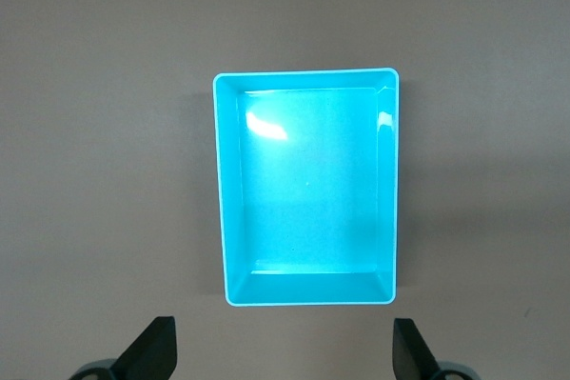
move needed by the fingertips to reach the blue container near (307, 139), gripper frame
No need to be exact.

Right by 1 centimetre, up by 12 centimetres and forward by 43 centimetres.

